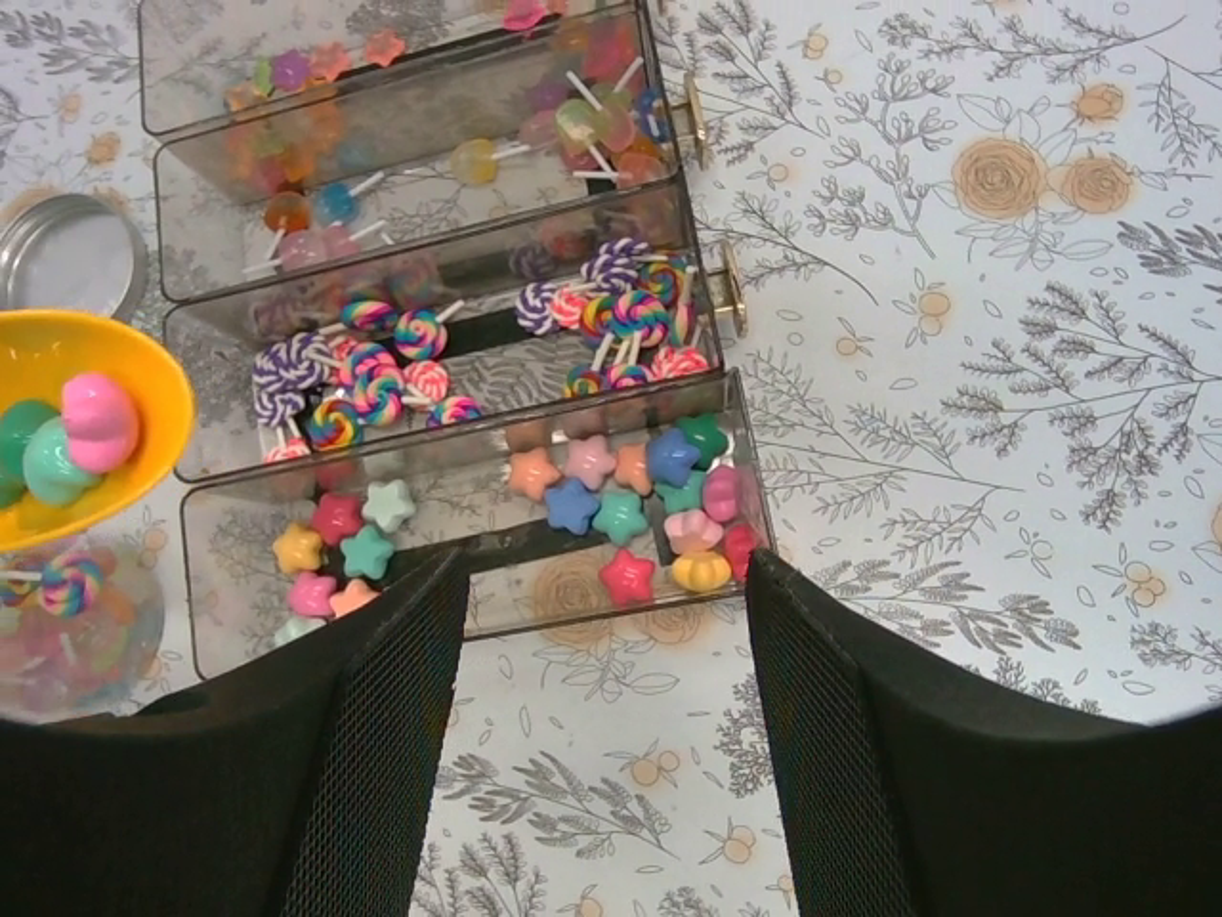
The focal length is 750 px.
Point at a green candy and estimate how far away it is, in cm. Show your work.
Pixel: (58, 482)
Opposite edges: (33, 437), (74, 499)
Span in pixels = sqrt((74 - 33)^2 + (499 - 437)^2) = 74 px
Physical span ≈ 1.8 cm
Depth = focal length * physical span / span in pixels = 750 * 1.8 / 74 = 18.2 cm
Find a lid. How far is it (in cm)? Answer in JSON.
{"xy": [73, 256], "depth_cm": 40.0}
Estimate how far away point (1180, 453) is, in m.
0.30
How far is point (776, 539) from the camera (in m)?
0.32
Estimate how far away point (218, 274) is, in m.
0.36
